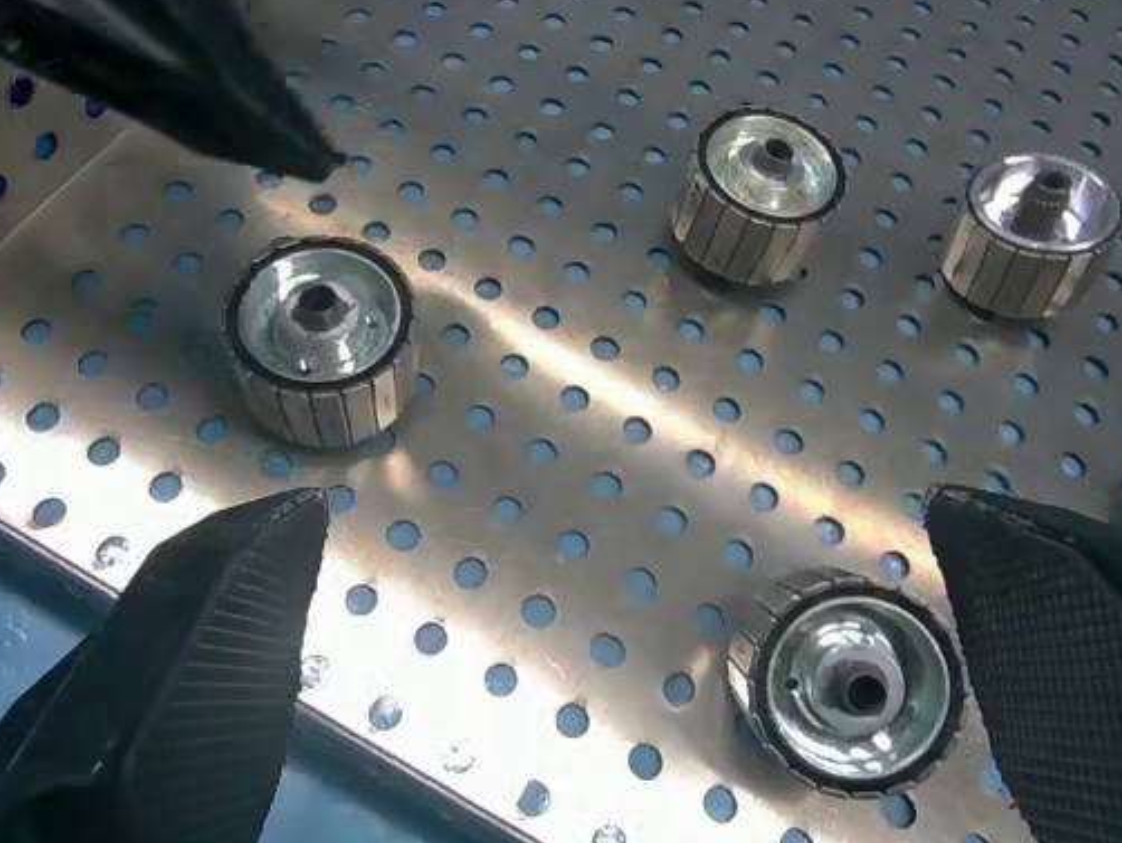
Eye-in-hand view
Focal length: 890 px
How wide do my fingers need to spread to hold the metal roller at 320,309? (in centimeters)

Probably around 3.5 cm.

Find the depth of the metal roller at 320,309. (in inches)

Estimated at 6.9 in.

